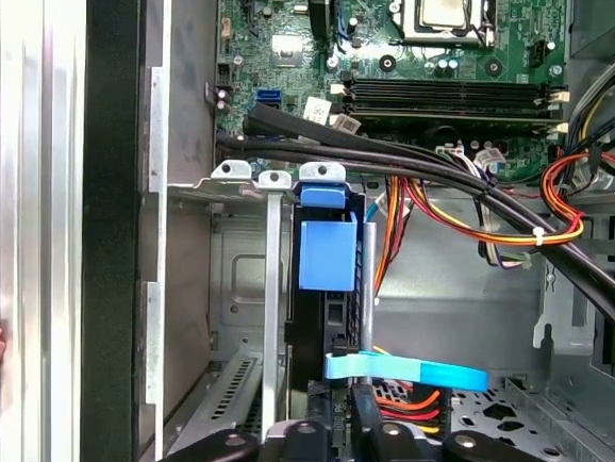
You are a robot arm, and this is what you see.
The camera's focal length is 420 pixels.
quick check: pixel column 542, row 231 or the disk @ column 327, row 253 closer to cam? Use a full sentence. From the camera's viewpoint, the closer of pixel column 542, row 231 and the disk @ column 327, row 253 is the disk @ column 327, row 253.
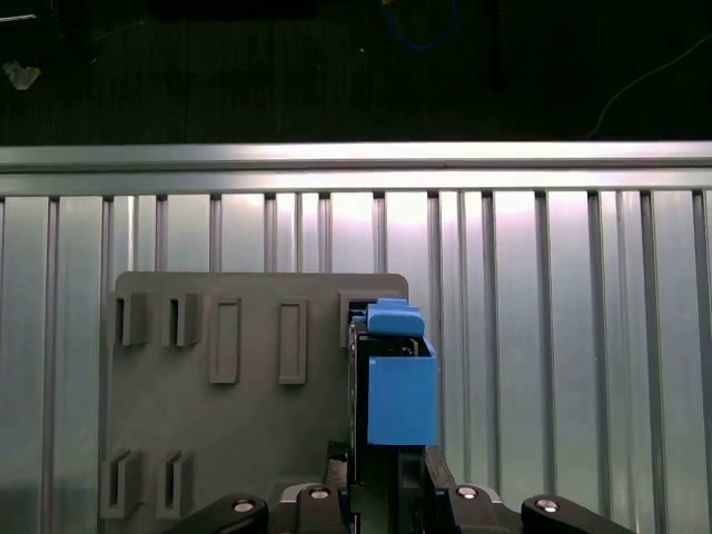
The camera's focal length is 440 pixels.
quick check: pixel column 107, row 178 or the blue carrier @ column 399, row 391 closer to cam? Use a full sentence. From the camera's viewpoint, the closer of pixel column 107, row 178 and the blue carrier @ column 399, row 391 is the blue carrier @ column 399, row 391.
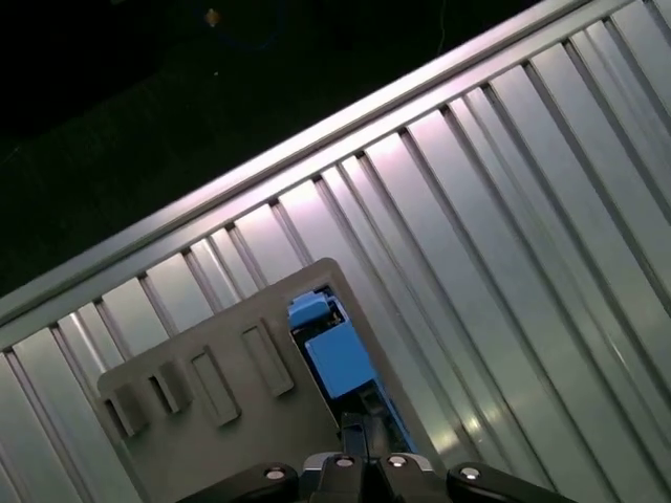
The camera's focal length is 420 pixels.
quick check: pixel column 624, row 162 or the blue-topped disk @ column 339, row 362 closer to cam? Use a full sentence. From the camera's viewpoint, the closer of pixel column 624, row 162 and the blue-topped disk @ column 339, row 362 is the blue-topped disk @ column 339, row 362.
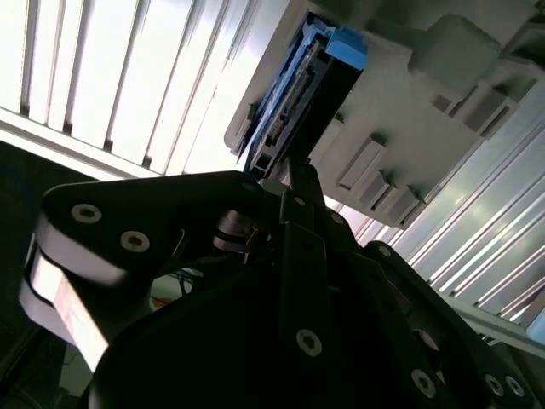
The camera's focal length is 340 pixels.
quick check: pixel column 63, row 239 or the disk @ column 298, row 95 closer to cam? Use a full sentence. From the camera's viewpoint, the closer of pixel column 63, row 239 and the disk @ column 298, row 95 is pixel column 63, row 239.
